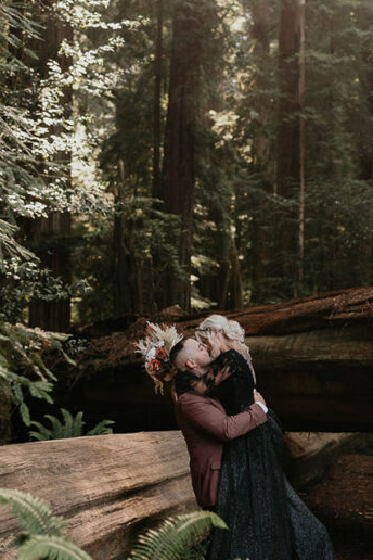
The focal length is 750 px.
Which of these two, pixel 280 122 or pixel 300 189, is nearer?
pixel 300 189

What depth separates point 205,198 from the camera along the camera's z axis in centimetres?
1608

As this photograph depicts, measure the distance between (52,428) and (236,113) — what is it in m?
11.5

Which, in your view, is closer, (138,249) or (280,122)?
(138,249)

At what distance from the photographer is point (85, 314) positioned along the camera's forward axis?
13.6m

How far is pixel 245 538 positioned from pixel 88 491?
117cm

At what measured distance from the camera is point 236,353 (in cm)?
527

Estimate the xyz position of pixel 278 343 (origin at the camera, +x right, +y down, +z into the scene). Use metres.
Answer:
(0.93, 0.64, 7.49)

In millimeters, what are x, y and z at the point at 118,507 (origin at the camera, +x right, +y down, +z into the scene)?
(-513, 1739, 5814)

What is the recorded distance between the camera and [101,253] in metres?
13.9

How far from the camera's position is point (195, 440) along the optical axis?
5.34 m

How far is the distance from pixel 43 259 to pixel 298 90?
25.7ft

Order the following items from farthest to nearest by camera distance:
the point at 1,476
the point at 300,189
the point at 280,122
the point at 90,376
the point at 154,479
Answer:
the point at 280,122, the point at 300,189, the point at 90,376, the point at 154,479, the point at 1,476

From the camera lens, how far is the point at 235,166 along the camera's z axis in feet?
59.3

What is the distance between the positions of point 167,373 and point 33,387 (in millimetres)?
2249

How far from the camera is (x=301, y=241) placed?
13.6m

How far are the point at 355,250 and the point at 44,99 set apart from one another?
5.83m

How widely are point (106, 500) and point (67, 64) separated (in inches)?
372

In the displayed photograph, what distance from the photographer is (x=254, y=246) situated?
17654mm

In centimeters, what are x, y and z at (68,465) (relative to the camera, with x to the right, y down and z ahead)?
(-83, 131, 539)

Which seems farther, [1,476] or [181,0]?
[181,0]

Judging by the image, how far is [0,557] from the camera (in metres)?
4.16

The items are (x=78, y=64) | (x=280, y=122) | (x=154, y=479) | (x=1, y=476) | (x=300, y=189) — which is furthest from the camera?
(x=280, y=122)
